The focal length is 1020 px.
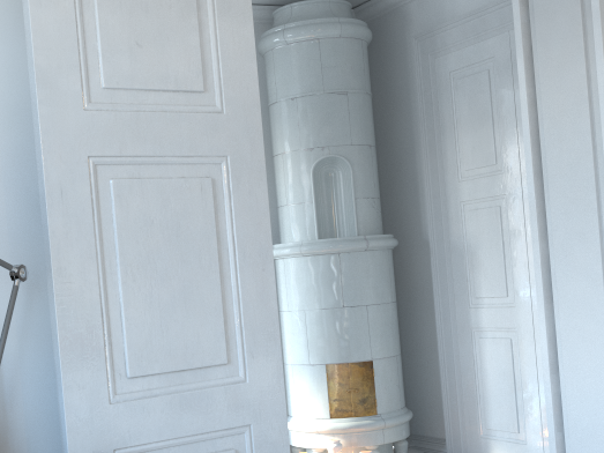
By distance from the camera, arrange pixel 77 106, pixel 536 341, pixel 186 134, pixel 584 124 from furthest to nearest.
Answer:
pixel 536 341, pixel 584 124, pixel 186 134, pixel 77 106

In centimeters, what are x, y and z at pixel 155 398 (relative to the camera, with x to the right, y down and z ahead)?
(-37, 43, 252)

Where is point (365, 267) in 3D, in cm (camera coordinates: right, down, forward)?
(36, 24, 593)

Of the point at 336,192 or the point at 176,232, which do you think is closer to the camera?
the point at 176,232

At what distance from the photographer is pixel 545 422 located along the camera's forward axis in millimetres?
5441

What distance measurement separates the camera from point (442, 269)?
20.0ft

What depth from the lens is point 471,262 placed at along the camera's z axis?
590 cm

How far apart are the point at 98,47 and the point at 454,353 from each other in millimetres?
3959

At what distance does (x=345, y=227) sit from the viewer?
238 inches

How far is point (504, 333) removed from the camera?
569 cm

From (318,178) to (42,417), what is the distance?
3691 mm

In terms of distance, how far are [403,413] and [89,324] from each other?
387cm

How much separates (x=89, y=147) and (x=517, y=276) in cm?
355

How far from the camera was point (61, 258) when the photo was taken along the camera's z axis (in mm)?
2397

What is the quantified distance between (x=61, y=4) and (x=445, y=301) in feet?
13.2

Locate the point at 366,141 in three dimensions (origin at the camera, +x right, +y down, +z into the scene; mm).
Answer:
(372, -492, 6098)

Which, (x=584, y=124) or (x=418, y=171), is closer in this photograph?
(x=584, y=124)

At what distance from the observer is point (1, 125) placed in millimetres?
2525

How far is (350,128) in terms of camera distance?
237 inches

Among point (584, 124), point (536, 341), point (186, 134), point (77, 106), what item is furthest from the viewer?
point (536, 341)

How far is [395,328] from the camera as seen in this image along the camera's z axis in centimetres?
608

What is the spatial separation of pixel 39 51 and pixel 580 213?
1991mm
